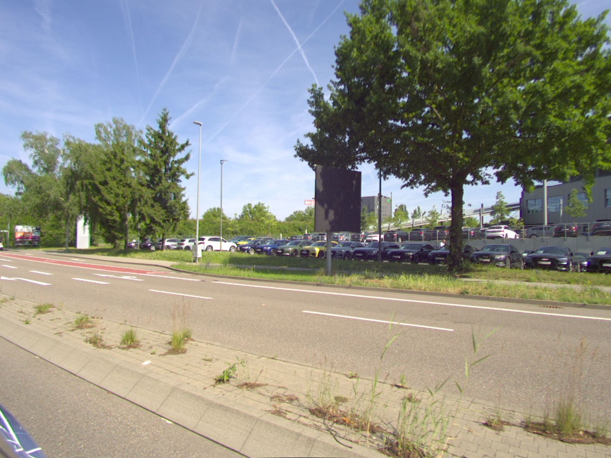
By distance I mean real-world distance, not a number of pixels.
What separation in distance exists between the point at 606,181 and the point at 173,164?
69.6 metres

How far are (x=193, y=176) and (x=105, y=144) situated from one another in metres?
18.1

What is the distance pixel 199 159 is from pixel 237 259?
25.5 ft

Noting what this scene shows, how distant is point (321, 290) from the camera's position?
42.3 ft

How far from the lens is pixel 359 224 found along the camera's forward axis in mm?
16961

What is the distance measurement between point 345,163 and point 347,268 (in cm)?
586

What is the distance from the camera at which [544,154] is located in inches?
610

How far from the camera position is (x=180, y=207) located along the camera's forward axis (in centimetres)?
3618

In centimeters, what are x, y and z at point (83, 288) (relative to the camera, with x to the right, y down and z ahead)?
(-722, 188, 1240)

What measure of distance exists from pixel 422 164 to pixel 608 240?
21.9 metres

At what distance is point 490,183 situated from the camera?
17937 millimetres

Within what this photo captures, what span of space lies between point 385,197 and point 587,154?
10695mm

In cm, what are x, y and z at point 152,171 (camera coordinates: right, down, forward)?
(-1388, -511, 3462)

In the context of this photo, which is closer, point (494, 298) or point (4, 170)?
point (494, 298)

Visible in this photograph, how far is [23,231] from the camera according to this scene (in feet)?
224

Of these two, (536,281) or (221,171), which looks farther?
(221,171)

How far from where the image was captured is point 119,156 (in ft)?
135

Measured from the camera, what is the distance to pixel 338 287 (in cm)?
1399

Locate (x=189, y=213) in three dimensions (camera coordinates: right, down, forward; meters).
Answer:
(-11.81, -1.51, 38.67)

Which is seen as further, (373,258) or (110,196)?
(110,196)

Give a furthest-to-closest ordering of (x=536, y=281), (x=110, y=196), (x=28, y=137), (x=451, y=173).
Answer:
(x=28, y=137) > (x=110, y=196) > (x=451, y=173) > (x=536, y=281)

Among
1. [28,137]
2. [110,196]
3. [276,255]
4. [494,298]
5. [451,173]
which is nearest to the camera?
[494,298]

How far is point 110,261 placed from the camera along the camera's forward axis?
33168 millimetres
